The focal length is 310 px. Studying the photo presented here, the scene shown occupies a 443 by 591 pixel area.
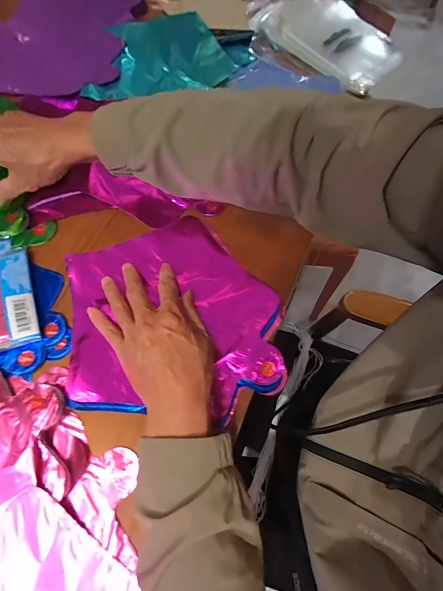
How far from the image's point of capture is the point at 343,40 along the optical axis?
51.5 centimetres

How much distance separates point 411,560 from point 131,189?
0.459m

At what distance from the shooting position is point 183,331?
0.980 feet

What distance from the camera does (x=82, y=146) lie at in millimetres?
317

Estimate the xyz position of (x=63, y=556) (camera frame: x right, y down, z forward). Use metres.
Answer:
(-0.138, 0.228, 0.271)

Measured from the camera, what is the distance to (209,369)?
0.300 meters

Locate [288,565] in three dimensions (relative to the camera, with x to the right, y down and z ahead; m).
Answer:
(0.100, 0.405, 0.466)

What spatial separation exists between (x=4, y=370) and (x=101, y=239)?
0.184 m

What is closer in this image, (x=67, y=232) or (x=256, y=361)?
(x=256, y=361)

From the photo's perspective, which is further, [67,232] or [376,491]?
[67,232]

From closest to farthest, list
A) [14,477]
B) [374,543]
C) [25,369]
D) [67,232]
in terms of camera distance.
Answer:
[374,543], [14,477], [25,369], [67,232]

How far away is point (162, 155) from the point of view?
0.301m

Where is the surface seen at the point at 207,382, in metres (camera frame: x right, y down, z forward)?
(-0.013, 0.082, 0.293)

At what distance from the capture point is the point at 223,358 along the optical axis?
0.336m

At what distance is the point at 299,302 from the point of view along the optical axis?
4.060 feet

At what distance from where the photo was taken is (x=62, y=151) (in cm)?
32.4

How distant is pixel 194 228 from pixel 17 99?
366 mm

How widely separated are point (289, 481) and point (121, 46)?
769 millimetres

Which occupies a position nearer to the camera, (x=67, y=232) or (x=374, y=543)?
(x=374, y=543)

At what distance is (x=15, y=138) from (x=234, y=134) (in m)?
0.233

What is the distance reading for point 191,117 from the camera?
10.65 inches

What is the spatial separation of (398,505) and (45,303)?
1.305 feet

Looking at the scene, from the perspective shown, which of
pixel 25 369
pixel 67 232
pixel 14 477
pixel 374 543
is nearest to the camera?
pixel 374 543
